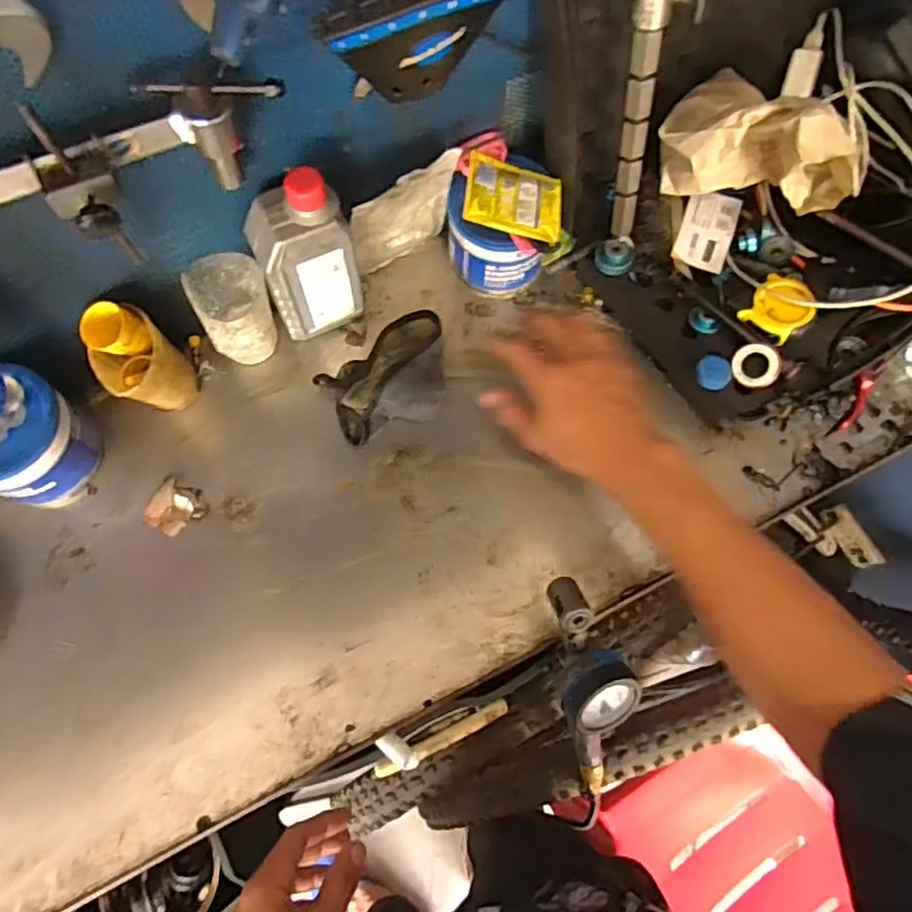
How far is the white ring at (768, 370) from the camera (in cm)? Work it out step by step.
Opposite edges: (730, 365), (782, 365)
Real size: about 4.6 cm
Size in the image = 782 - 730 = 52 px
Focal length: about 640 px
Depth = focal length * real size / size in the image = 640 * 4.6 / 52 = 56.6 cm
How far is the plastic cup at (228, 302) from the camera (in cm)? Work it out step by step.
Opposite edges: (208, 255), (262, 362)
Real size: about 11.5 cm
Size in the image = sqrt((262 - 208)^2 + (362 - 255)^2) = 120 px
Depth = focal length * real size / size in the image = 640 * 11.5 / 120 = 61.3 cm
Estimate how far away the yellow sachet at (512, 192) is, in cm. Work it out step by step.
Opposite edges: (465, 185), (561, 215)
Real size: about 9.1 cm
Size in the image = sqrt((561 - 465)^2 + (215 - 185)^2) = 101 px
Depth = focal length * real size / size in the image = 640 * 9.1 / 101 = 57.7 cm
